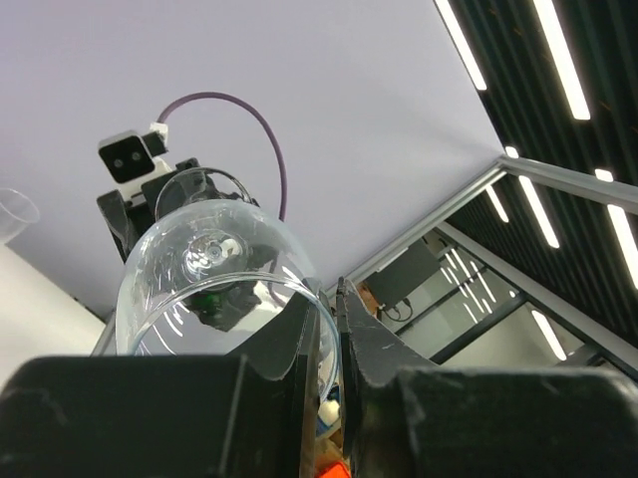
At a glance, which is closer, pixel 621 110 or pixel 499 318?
pixel 621 110

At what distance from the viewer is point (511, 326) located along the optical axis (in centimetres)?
475.3

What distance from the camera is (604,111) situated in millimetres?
2101

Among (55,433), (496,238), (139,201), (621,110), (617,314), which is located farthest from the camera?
(496,238)

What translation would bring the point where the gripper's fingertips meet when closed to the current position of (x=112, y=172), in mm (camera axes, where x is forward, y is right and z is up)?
(232, -210, 85)

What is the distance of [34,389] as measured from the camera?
33mm

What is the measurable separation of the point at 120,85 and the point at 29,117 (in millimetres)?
173

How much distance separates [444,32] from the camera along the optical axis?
788 mm

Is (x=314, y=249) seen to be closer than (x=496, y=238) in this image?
Yes

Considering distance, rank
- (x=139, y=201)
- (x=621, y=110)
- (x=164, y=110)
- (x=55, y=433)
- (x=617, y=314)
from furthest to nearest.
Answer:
1. (x=617, y=314)
2. (x=621, y=110)
3. (x=164, y=110)
4. (x=139, y=201)
5. (x=55, y=433)

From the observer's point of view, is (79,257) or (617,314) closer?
(79,257)

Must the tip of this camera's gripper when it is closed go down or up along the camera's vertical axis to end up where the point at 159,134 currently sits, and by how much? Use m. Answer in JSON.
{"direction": "up", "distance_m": 0.128}

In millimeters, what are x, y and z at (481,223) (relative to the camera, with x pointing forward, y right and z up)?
(4893, 1988, 202)

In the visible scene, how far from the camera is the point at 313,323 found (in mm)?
99

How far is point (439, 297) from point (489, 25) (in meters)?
3.852

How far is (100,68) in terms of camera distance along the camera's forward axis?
2.280 feet

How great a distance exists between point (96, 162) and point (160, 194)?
0.495m

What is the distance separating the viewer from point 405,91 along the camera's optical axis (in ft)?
2.678

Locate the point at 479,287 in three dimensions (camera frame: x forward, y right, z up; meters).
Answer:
(5.307, 2.130, -0.652)

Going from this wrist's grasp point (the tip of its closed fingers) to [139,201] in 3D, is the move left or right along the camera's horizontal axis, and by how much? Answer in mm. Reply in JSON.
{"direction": "left", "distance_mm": 182}

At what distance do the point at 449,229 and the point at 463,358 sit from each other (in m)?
1.879

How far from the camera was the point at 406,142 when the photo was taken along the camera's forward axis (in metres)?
0.862

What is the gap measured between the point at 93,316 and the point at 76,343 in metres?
0.091

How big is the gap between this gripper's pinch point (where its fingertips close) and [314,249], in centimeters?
77.4

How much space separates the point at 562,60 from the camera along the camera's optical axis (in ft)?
6.695

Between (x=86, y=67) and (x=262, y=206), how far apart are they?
0.411 meters

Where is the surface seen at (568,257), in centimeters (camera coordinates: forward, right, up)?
(351.6, 222.8, -16.2)
